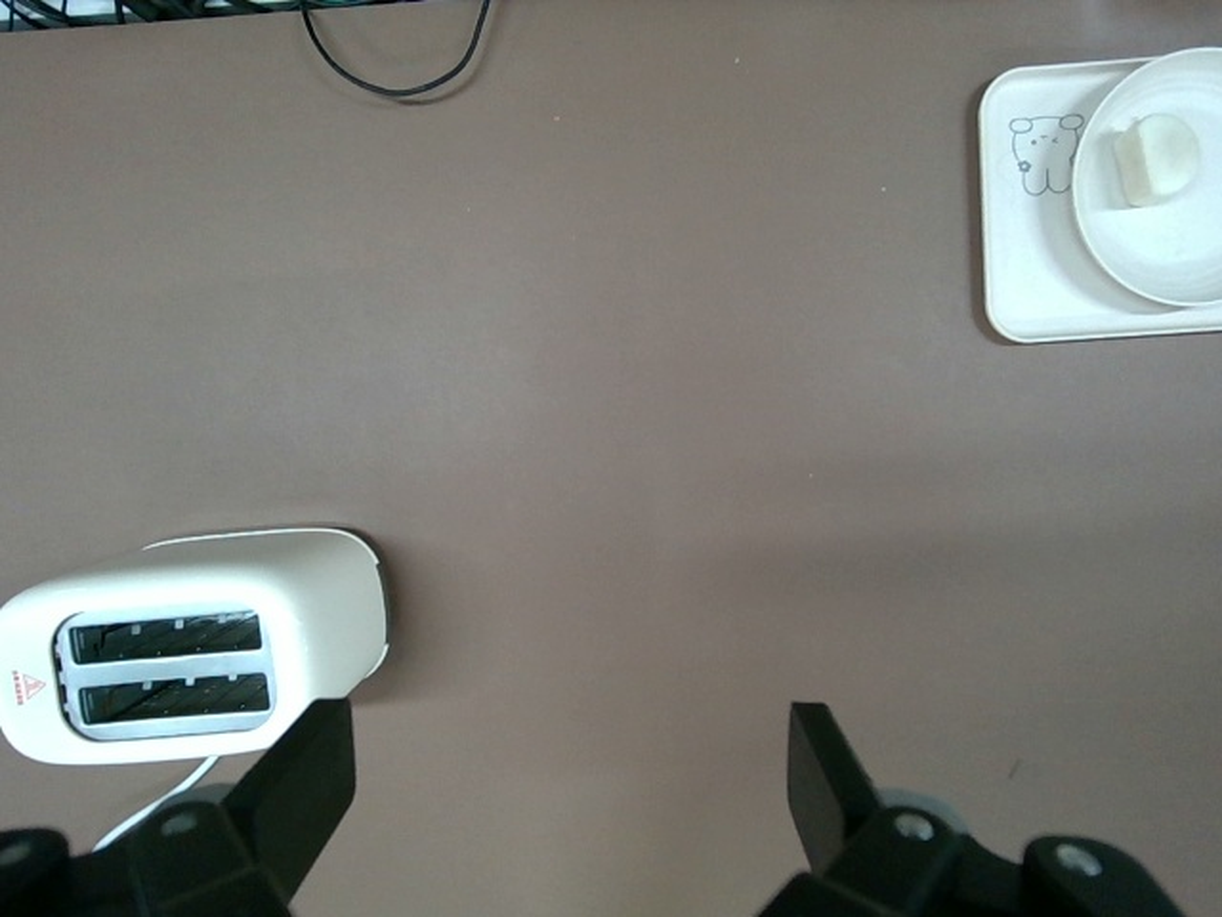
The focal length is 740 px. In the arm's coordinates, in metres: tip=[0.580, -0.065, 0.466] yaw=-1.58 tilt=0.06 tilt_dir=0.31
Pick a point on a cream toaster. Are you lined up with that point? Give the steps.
Cream toaster: pixel (191, 642)
Spot straight below the gripper: (617, 522)
Gap right in the image ≈ -0.288 m
Gap up in the image ≈ -0.063 m
Image right, in the arm's axes = (cos(yaw), sin(yaw)) = (cos(-1.58), sin(-1.58)) = (-0.009, -1.000)
Image up, in the arm's axes = (-sin(yaw), cos(yaw)) = (1.000, -0.009)
Move = gap right × image right + gap up × image up = -0.288 × (-0.009, -1.000) + (-0.063) × (1.000, -0.009) = (-0.060, 0.289) m
Target = tip + move = (0.580, -0.065) + (-0.060, 0.289) = (0.520, 0.224) m
Distance to move = √((-0.060)² + 0.289²) = 0.295 m
Lined up (within 0.02 m)? 0.295 ≥ 0.02, so no
